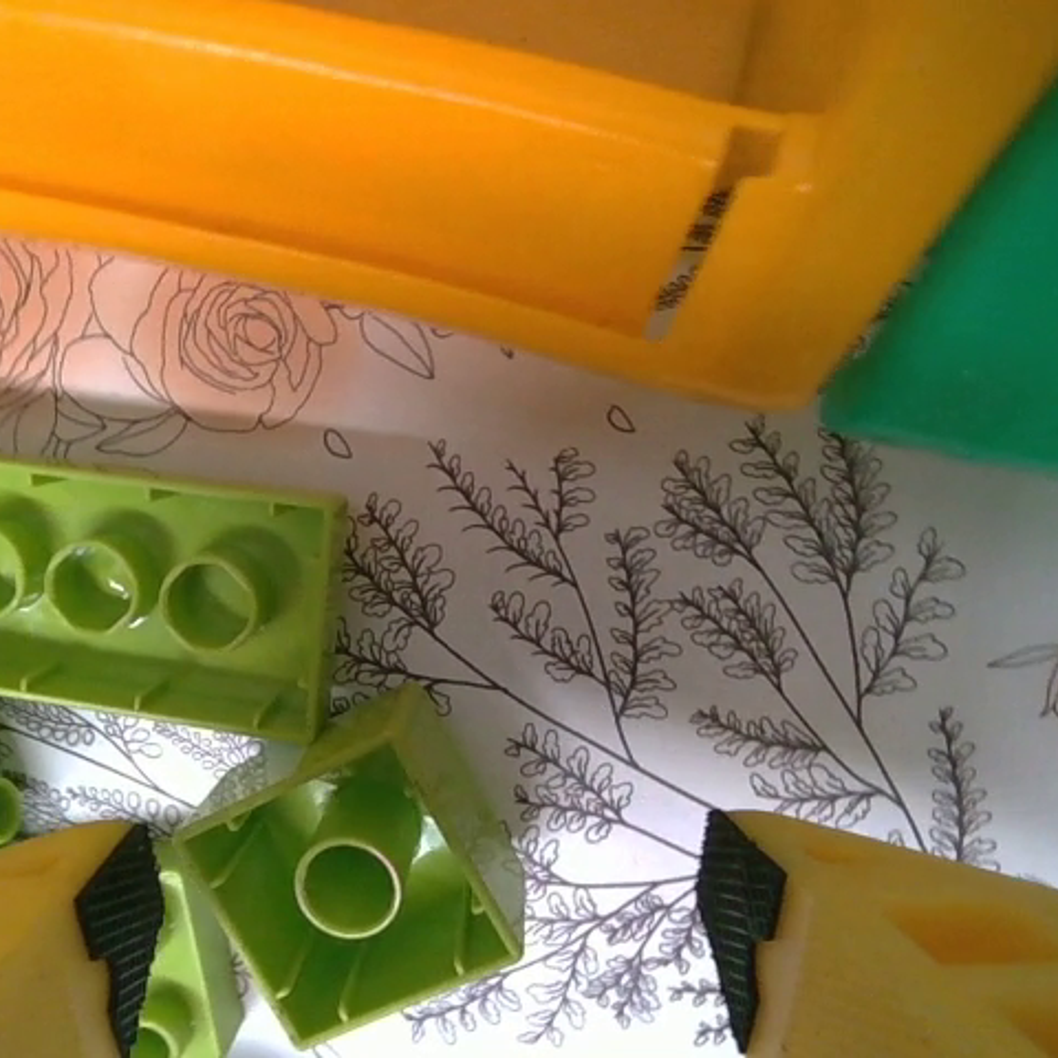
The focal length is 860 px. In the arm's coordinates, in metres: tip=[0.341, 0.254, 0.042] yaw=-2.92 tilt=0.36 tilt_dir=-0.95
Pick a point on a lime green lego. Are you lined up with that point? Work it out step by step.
Lime green lego: at (355, 860)
Going straight down, the gripper lands at: (439, 818)
Gap right in the image ~ -0.011 m
Gap up in the image ~ -0.007 m
Image right, in the arm's axes = (cos(yaw), sin(yaw)) = (cos(-2.92), sin(-2.92)) = (-0.976, -0.220)
Image up, in the arm's axes = (-sin(yaw), cos(yaw)) = (0.220, -0.976)
Move = gap right * image right + gap up * image up = -0.011 * (-0.976, -0.220) + (-0.007) * (0.220, -0.976) = (0.009, 0.009) m
Target = tip + move = (0.341, 0.254) + (0.009, 0.009) = (0.350, 0.263) m
Length of the move = sqrt(0.009**2 + 0.009**2) = 0.013 m
Lined up (within 0.02 m)? 0.013 < 0.02, so yes
